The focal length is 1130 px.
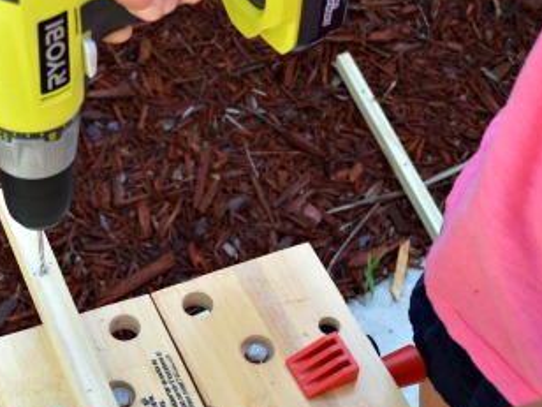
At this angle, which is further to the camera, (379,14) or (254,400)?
(379,14)

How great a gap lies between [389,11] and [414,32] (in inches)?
3.9

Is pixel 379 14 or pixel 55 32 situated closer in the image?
pixel 55 32

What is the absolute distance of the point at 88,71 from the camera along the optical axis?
1.61 m

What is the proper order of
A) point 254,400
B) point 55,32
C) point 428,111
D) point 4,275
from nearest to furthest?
point 55,32
point 254,400
point 4,275
point 428,111

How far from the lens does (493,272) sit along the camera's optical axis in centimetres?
158

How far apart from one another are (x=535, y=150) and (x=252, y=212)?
5.16 feet

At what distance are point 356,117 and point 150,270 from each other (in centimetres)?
79

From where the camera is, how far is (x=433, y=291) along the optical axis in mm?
1723

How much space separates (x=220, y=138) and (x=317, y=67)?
386 millimetres

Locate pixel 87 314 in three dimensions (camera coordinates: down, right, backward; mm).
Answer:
(197, -326, -1989)

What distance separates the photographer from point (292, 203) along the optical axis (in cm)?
305

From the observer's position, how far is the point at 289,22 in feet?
6.46

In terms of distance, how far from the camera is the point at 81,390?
1780 mm

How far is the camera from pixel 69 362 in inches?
71.8

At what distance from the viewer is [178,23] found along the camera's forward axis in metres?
3.30

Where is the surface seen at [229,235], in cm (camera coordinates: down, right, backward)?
(8, -11, -296)

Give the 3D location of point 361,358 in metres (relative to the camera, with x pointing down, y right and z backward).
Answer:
(0.27, 0.15, -1.96)

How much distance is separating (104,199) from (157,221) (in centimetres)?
15

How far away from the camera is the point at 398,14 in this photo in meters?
3.45

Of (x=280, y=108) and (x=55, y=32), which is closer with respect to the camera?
(x=55, y=32)

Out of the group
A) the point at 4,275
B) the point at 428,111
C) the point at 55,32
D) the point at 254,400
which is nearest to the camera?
the point at 55,32

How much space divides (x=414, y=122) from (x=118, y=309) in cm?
149
